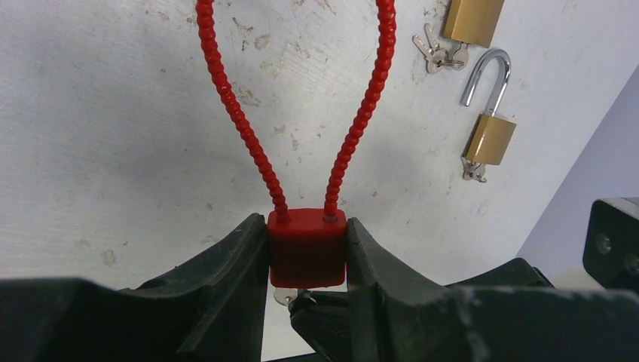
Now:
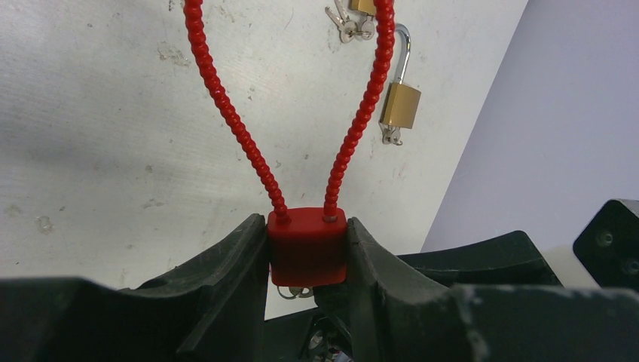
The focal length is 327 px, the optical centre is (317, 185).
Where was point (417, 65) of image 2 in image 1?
[515, 93]
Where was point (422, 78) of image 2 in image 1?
[519, 108]
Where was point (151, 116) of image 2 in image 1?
[216, 156]
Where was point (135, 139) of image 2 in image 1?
[198, 178]
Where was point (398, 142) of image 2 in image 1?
[482, 179]
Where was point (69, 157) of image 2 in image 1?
[135, 196]
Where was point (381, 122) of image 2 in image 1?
[464, 157]
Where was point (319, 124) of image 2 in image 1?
[392, 160]
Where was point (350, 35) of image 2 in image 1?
[439, 65]
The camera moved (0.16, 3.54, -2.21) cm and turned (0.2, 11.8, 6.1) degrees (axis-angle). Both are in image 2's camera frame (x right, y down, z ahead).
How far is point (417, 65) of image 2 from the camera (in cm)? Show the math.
Match in image 1: (515, 93)
Lens distortion: small
Corrected for the turn = (515, 93) rotated by (-0.2, -11.8, -6.1) degrees = (423, 87)
Parallax in y = 87 − 65 = 22 px
Pixels from centre = 87 − 185 = -98 px
Depth = (focal length × move down − pixels from centre × move ahead) ÷ parallax = (327 × 3.54 − (-98) × (-2.21)) ÷ 22 = (1157.58 − 216.58) ÷ 22 = 941 ÷ 22 = 42.8 cm
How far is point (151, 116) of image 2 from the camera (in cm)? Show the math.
Match in image 1: (216, 156)
Lens distortion: small
Corrected for the turn = (216, 156) rotated by (-0.2, -11.8, -6.1) degrees = (133, 170)
Parallax in y = 170 − 116 = 54 px
Pixels from centre = 170 − 185 = -15 px
Depth = (focal length × move down − pixels from centre × move ahead) ÷ parallax = (327 × 3.54 − (-15) × (-2.21)) ÷ 54 = (1157.58 − 33.15) ÷ 54 = 1124.43 ÷ 54 = 20.8 cm
